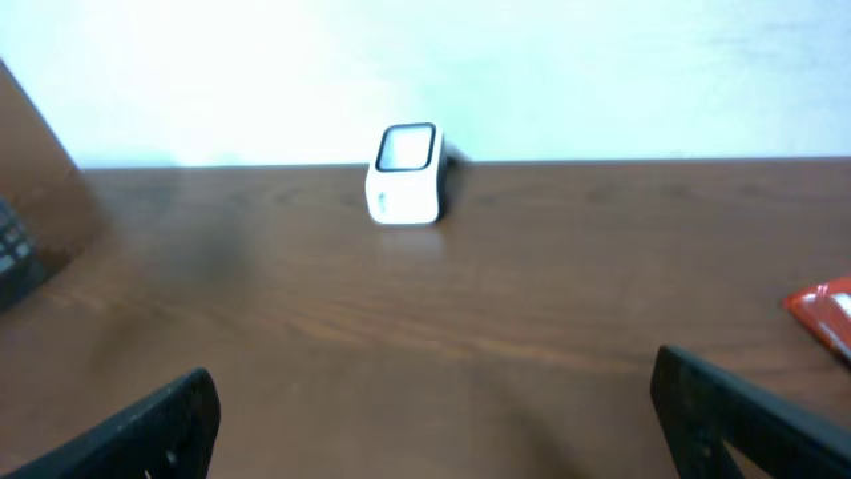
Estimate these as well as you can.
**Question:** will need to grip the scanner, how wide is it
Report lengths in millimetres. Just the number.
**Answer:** 92

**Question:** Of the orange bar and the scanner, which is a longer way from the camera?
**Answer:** scanner

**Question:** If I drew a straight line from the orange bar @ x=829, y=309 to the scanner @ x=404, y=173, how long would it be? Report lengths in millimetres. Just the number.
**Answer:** 391

